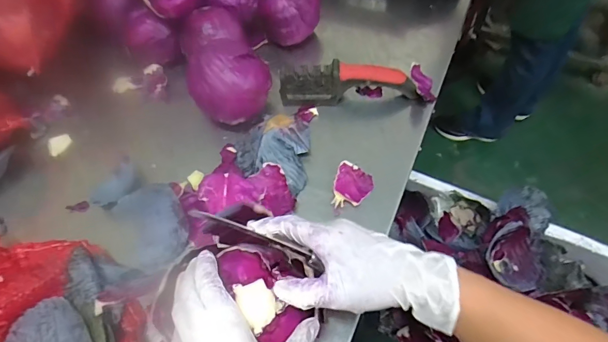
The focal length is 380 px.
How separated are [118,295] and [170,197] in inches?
4.97

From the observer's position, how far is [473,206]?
795 mm

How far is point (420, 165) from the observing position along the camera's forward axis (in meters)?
1.740

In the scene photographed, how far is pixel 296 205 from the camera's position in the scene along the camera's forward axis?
0.514m

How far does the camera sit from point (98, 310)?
382 mm

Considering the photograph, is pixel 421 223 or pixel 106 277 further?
pixel 421 223

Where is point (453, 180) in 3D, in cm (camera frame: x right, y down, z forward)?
(65.4, 4.0, 168.4)

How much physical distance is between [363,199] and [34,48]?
495 millimetres

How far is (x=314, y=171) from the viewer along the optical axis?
54.0 cm

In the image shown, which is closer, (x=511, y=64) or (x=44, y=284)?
(x=44, y=284)

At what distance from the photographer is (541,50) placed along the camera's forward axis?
1.229m

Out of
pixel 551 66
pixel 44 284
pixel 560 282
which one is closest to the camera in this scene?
pixel 44 284

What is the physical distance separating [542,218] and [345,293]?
0.669 metres

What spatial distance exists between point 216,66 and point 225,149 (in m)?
0.117

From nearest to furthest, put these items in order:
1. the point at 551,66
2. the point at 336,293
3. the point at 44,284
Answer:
the point at 336,293 < the point at 44,284 < the point at 551,66

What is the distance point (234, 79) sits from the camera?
50.9 cm

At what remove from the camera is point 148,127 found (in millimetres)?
600

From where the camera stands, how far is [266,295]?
0.325 m

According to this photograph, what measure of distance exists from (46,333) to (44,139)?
0.306m

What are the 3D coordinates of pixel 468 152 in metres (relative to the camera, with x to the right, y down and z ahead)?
(0.723, -0.081, 1.691)

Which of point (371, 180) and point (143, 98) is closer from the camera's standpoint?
point (371, 180)

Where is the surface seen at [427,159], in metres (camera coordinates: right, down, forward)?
(0.554, -0.050, 1.718)

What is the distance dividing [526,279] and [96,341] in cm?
68.7
